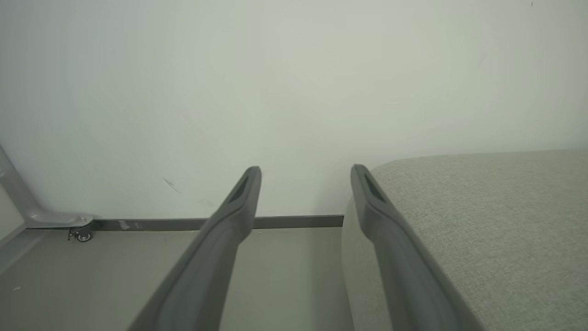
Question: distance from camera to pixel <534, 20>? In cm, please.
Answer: 42.5

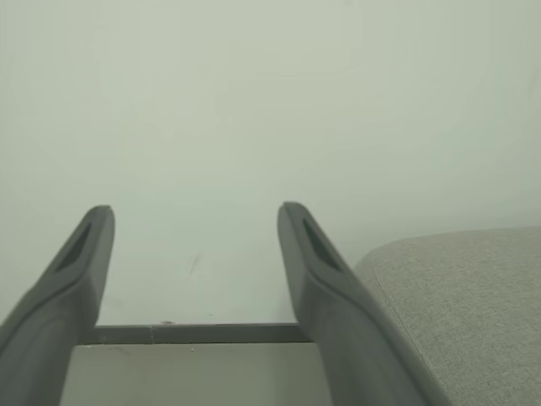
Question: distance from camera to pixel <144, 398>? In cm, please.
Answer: 72.0

